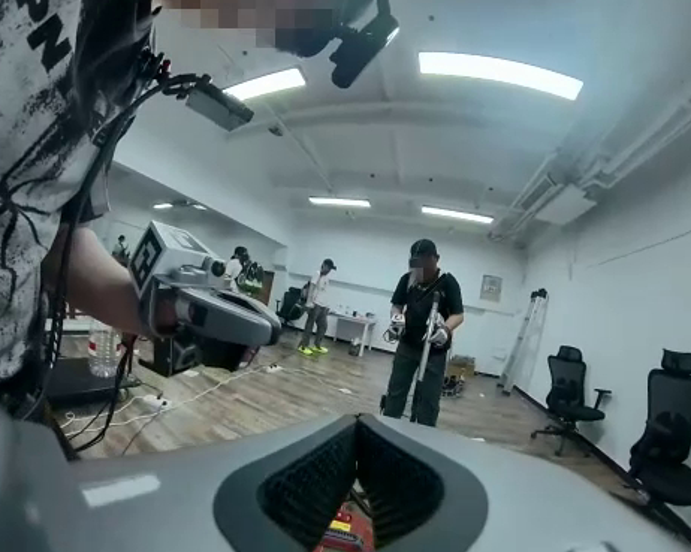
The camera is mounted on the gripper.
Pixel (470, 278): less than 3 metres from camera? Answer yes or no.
no

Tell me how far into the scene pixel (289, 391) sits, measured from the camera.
2.33 metres

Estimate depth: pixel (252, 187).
4.83 metres

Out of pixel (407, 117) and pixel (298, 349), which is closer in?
pixel (407, 117)

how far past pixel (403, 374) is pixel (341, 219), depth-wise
4.33 metres

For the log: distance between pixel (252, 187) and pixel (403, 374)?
4.94 metres

